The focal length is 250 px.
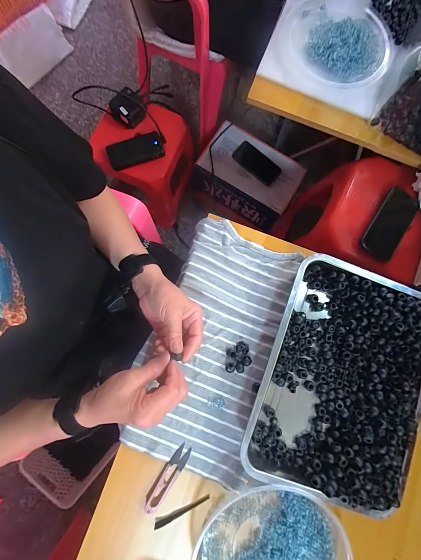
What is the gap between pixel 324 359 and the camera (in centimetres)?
41.2

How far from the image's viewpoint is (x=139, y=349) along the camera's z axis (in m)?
0.444

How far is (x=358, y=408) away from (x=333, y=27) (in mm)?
757

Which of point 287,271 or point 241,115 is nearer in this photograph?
point 287,271

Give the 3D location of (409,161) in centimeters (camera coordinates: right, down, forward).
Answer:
(42.7, -25.4, 53.6)

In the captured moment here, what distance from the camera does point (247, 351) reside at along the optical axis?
1.344ft

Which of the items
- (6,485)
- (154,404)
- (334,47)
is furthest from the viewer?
(6,485)

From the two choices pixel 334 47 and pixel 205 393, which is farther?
pixel 334 47

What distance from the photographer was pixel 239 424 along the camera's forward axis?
39.7cm

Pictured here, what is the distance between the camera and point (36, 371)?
400mm

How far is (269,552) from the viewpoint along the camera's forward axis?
36.6 cm

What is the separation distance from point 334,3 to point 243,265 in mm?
646

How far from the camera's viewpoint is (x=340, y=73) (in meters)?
0.539

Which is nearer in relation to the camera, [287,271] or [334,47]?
[287,271]

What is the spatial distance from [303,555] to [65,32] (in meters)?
1.728

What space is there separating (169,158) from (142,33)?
32.3 cm

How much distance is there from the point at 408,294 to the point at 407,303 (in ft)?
0.071

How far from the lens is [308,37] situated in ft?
1.767

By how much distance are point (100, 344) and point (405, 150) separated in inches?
28.48

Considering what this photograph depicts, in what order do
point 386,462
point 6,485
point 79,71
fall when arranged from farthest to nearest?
1. point 79,71
2. point 6,485
3. point 386,462

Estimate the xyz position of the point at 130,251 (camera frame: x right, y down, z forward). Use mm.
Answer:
(-125, -44, 388)

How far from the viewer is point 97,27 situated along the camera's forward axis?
41.61 inches

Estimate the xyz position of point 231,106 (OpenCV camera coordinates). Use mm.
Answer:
(94, -777, 1118)
